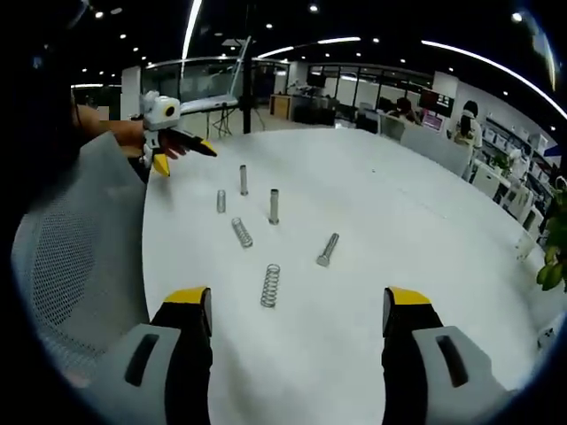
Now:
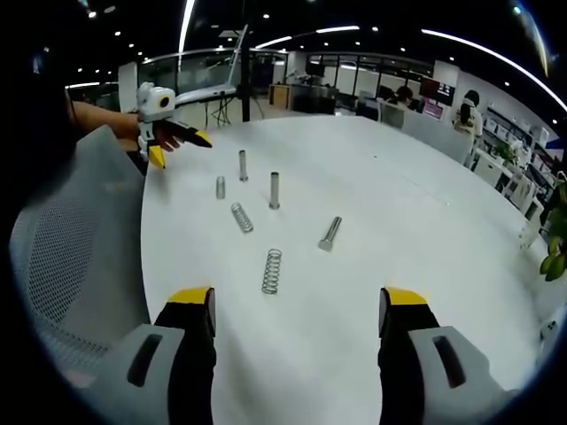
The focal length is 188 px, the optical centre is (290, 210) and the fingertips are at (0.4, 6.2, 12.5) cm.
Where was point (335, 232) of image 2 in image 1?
[332, 248]
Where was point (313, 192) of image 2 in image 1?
[311, 207]
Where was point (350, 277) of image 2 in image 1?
[347, 292]
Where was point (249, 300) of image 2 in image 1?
[248, 313]
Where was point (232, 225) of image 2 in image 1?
[232, 239]
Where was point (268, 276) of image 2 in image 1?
[267, 290]
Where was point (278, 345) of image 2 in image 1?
[276, 356]
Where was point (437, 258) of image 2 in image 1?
[433, 271]
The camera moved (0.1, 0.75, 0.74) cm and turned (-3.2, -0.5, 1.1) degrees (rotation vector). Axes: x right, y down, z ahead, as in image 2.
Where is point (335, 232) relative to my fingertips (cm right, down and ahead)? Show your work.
In image 1: (332, 248)
Lens distortion: small
Without the rotation = (332, 248) rotated by (3.2, 0.5, -1.1) degrees = (334, 236)
Parallax in y = 236 - 232 = 4 px, too small to triangulate
Depth ~ 25.0 cm
Right of the camera = (x - centre x) * depth / focal length = (335 - 290) * 25.0 / 188 = 6.0 cm
Down from the camera = (y - centre y) * depth / focal length = (232 - 210) * 25.0 / 188 = 2.9 cm
From the fingertips = (right, down, depth) - fingertips = (6.0, 2.9, 25.0) - (0.4, 6.2, 12.5) = (5.6, -3.3, 12.5) cm
Between the fingers? no
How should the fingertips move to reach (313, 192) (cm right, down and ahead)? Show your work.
In image 1: (311, 207)
Lens distortion: small
Without the rotation = (311, 207) rotated by (3.2, 0.5, -1.1) degrees = (313, 196)
Parallax in y = 196 - 192 = 4 px, too small to triangulate
Depth ~ 33.5 cm
Right of the camera = (x - centre x) * depth / focal length = (313 - 290) * 33.5 / 188 = 4.1 cm
Down from the camera = (y - centre y) * depth / focal length = (192 - 210) * 33.5 / 188 = -3.2 cm
From the fingertips = (right, down, depth) - fingertips = (4.1, -3.2, 33.5) - (0.4, 6.2, 12.5) = (3.7, -9.4, 21.0) cm
Between the fingers? no
